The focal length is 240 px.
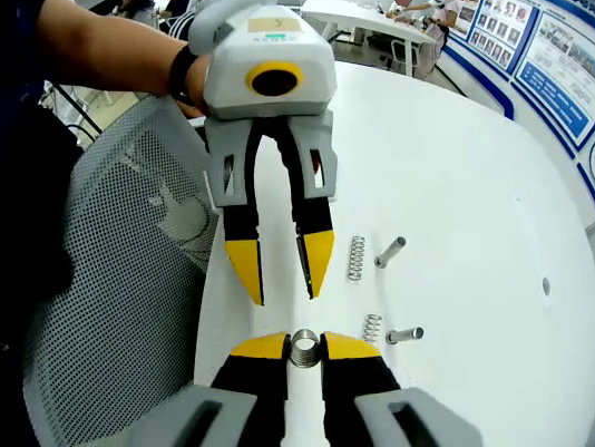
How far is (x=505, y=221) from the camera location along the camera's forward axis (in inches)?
12.45

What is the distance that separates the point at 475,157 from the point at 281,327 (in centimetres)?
51.5

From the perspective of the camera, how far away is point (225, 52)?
0.08m

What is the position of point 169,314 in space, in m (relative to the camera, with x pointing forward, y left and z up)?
(0.223, 0.144, -0.102)

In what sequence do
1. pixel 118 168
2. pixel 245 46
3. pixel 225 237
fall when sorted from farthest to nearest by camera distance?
1. pixel 118 168
2. pixel 225 237
3. pixel 245 46

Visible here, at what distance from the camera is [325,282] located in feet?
0.83

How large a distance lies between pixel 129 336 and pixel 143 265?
0.245 ft

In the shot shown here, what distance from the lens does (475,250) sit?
28.2 cm

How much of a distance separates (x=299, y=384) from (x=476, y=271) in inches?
11.09

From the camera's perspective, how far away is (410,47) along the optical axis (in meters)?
1.41

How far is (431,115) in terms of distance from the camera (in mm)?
468

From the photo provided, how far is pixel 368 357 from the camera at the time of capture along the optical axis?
0.08 metres

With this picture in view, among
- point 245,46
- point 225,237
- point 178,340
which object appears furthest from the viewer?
point 178,340

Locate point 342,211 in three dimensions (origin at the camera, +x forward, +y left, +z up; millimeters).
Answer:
(302, -59, 16)

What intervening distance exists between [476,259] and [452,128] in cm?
35.5

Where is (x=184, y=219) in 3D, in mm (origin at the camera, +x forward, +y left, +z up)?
(271, 142, 5)

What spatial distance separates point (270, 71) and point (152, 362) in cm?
26.6

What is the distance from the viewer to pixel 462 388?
0.18 metres

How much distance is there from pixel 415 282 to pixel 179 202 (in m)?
0.30

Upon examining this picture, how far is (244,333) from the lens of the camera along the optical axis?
0.22 metres

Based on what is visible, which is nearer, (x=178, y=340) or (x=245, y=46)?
(x=245, y=46)

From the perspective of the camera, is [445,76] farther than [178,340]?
Yes

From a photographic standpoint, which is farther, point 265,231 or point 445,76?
point 445,76
